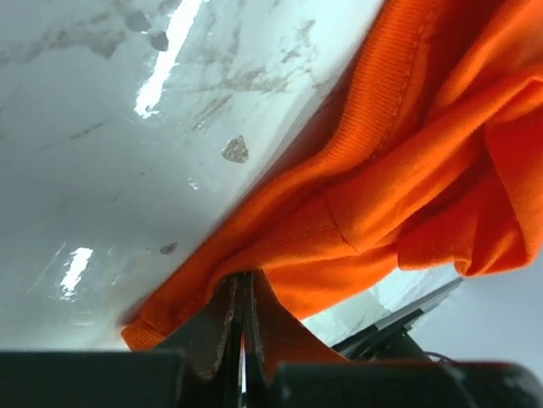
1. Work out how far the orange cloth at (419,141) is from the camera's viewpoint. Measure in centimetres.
12.2
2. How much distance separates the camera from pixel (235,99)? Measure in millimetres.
93
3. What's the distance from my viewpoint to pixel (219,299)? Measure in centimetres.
10.7
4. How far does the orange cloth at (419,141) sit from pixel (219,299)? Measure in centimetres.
6.9
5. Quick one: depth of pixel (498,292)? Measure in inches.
32.7
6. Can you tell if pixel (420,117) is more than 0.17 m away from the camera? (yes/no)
no
